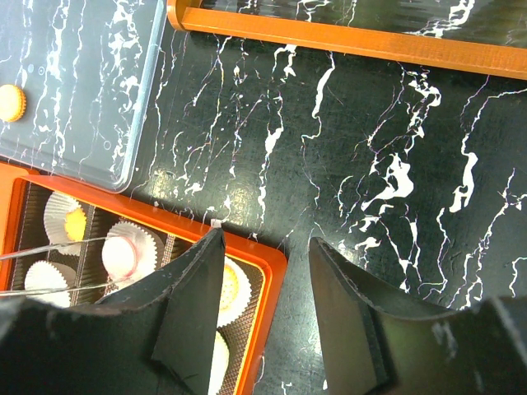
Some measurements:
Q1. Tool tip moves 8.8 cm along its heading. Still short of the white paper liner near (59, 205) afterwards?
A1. yes

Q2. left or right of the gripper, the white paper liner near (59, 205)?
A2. left

